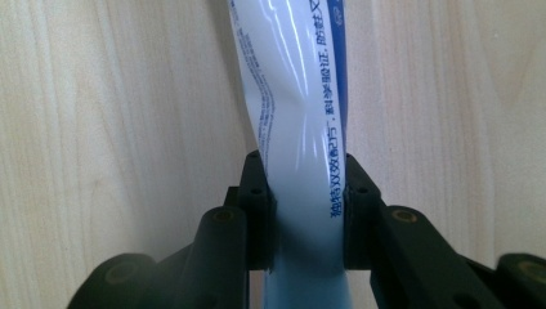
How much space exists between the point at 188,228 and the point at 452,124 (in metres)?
0.117

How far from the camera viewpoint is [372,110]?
0.367 ft

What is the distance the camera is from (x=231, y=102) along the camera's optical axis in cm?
11.2

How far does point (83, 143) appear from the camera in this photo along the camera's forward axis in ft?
0.374

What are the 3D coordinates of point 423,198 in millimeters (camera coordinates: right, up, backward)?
(63, -19, -116)

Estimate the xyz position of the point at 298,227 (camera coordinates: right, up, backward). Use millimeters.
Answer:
(7, -20, -78)

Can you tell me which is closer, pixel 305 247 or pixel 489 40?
pixel 305 247

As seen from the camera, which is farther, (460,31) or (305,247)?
(460,31)

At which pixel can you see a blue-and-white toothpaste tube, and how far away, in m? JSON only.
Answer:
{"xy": [298, 116], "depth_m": 0.073}

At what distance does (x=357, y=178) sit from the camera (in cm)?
8.3

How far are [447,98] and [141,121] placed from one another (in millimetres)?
123

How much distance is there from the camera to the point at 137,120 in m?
0.113

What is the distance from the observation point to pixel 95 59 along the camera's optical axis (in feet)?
0.360

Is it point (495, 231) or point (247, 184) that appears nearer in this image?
point (247, 184)

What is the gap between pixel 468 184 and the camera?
0.378 ft

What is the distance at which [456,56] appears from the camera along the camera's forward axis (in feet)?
0.357
